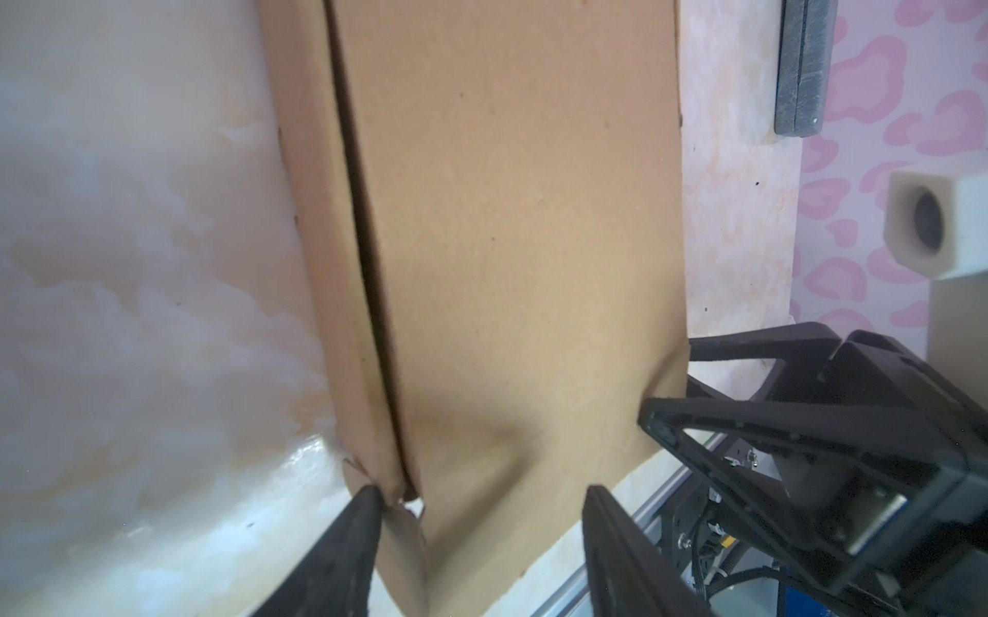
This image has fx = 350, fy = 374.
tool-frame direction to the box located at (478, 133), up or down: Up.
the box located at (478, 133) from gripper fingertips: 93mm.
